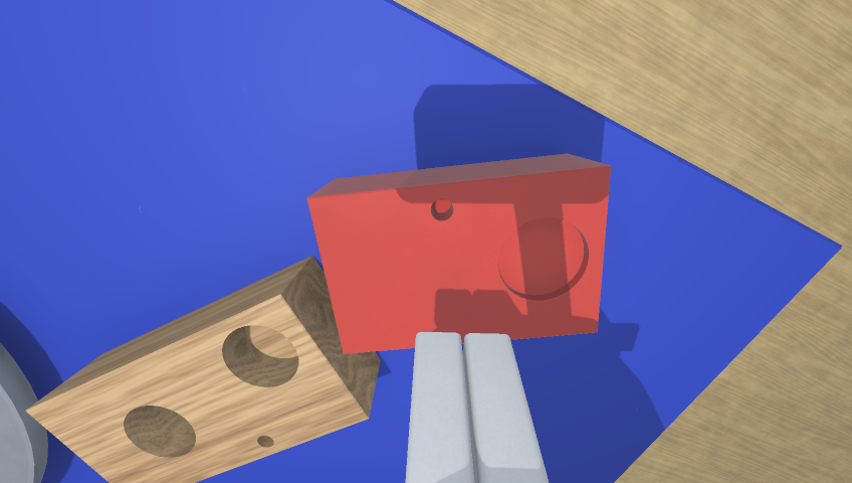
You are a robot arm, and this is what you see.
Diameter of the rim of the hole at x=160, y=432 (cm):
3.4 centimeters
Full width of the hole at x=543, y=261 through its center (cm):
3.5 centimeters
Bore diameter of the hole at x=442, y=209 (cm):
0.8 centimeters
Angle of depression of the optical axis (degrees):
70°
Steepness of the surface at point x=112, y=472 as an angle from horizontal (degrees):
0°
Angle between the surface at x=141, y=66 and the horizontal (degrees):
0°
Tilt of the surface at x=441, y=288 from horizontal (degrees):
0°
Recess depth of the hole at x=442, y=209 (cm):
1.1 centimeters
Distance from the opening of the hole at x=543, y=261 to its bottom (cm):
0.4 centimeters
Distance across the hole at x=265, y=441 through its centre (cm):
0.8 centimeters
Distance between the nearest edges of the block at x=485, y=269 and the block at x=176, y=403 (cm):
0.8 centimeters
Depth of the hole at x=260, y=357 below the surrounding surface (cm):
1.9 centimeters
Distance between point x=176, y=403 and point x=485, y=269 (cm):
15.6 centimeters
